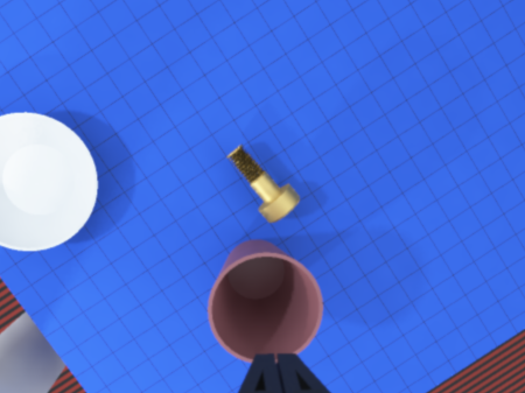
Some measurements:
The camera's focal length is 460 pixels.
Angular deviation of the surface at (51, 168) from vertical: 90 degrees
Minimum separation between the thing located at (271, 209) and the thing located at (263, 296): 0.019m
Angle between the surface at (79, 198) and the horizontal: 43 degrees
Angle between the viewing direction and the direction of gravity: 9 degrees
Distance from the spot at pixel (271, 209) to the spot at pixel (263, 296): 0.097m
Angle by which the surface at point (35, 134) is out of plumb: 47 degrees
